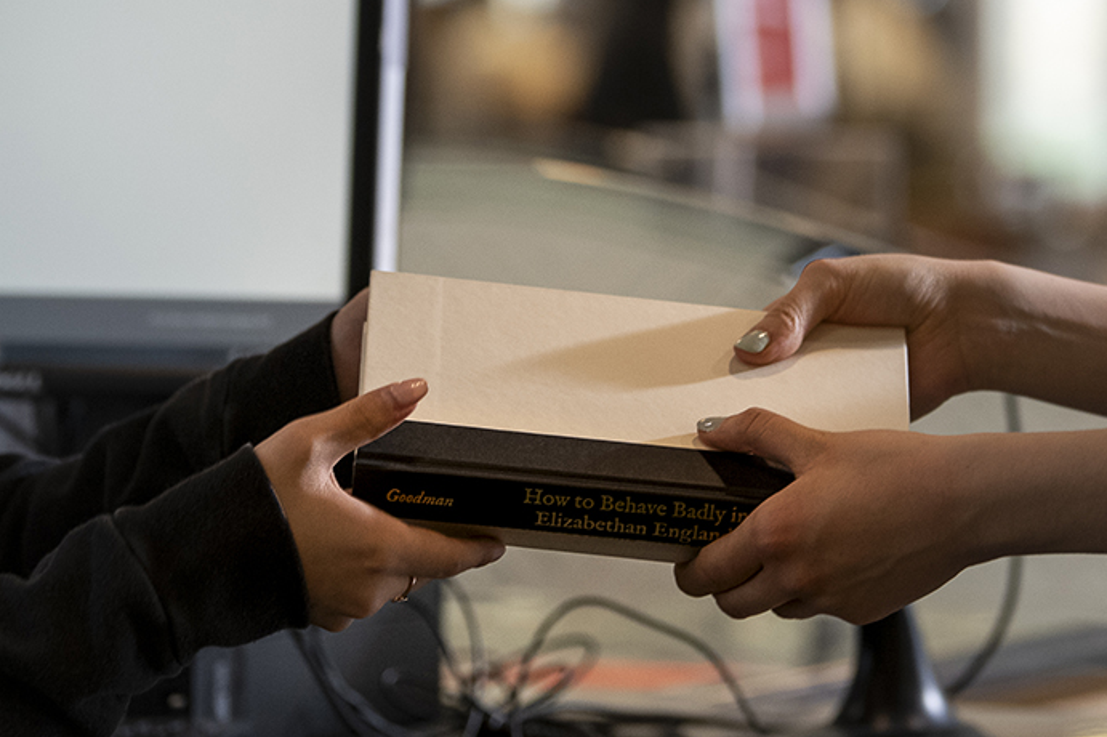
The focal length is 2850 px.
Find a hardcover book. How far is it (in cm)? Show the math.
Pixel: (595, 412)
Opposite edges: (364, 388), (905, 412)
Size in pixels = √((905 − 364)² + (412 − 388)²) = 542 px
True size ≈ 23.6 cm
Distance = focal length × true size ÷ size in pixels = 2850 × 23.6 ÷ 542 = 124.1 cm
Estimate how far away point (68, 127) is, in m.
1.525
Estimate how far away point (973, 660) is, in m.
1.723
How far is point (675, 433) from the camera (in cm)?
124.8
